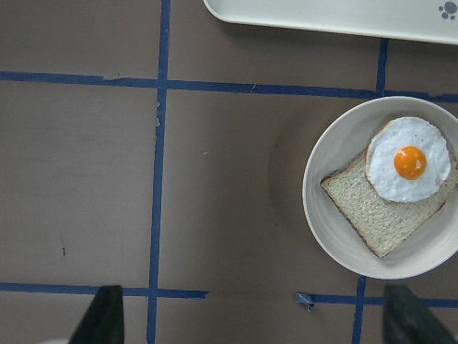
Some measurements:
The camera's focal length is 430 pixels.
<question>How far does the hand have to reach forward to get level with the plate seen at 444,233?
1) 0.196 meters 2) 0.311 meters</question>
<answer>2</answer>
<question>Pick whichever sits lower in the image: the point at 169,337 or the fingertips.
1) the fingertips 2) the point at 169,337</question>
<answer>2</answer>
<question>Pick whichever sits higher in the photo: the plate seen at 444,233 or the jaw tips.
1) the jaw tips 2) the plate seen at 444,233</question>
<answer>2</answer>
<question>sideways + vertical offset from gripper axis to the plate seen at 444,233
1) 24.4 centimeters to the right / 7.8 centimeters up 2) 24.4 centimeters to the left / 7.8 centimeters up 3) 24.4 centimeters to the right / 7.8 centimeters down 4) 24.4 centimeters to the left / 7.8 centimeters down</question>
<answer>3</answer>
